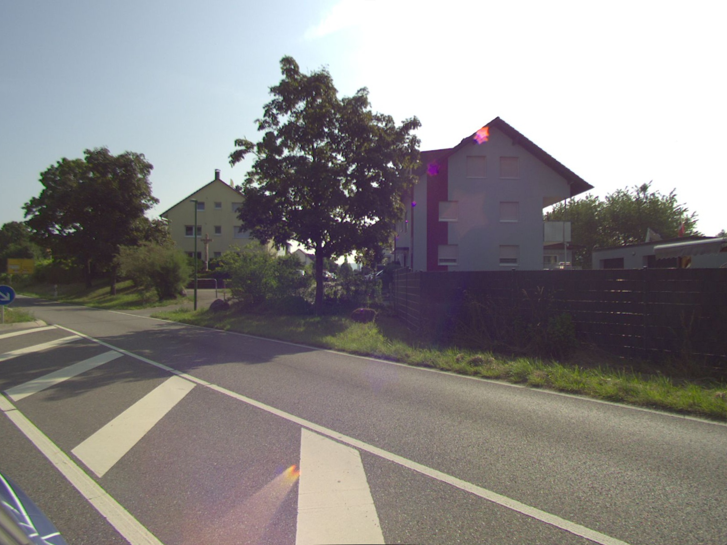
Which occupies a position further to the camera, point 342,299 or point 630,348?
point 342,299

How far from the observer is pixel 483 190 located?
27.6m

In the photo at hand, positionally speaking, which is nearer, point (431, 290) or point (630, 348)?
point (630, 348)

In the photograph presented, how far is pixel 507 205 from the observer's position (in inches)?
1094

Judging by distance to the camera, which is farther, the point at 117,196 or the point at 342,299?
the point at 117,196

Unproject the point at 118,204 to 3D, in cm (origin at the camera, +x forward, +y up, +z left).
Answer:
(2909, 421, 1553)

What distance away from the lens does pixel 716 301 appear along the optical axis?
7.36 metres

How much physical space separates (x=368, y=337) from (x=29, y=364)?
7.08m

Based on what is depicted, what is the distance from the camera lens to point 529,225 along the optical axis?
27573 mm

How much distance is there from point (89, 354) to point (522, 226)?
24.3 m

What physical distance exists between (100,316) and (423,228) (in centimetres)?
1737

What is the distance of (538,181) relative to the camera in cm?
2765

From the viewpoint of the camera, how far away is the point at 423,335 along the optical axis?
1119cm

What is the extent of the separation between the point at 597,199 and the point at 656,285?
5326 cm

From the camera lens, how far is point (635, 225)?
49832 mm

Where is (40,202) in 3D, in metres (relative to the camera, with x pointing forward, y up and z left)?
(33.69, 4.95, 23.59)

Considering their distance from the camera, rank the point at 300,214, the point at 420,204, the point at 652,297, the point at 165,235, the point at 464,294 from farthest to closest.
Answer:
the point at 165,235
the point at 420,204
the point at 300,214
the point at 464,294
the point at 652,297

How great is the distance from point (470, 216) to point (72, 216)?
25553 mm

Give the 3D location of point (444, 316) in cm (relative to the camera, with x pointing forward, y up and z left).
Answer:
(1099, -104, -198)

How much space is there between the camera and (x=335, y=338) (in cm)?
1189

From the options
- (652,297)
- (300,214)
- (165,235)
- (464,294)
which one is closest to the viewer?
(652,297)

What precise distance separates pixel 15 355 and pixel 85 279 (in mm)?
31437

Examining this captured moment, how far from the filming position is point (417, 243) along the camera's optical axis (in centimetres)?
2737
